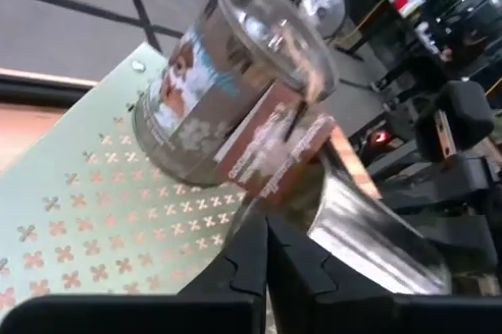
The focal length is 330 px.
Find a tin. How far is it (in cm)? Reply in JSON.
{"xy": [230, 59], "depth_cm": 15.2}
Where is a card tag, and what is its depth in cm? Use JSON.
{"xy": [261, 160], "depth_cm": 16.6}
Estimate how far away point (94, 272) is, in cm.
14.6
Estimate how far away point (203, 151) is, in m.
0.188
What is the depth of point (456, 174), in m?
0.215
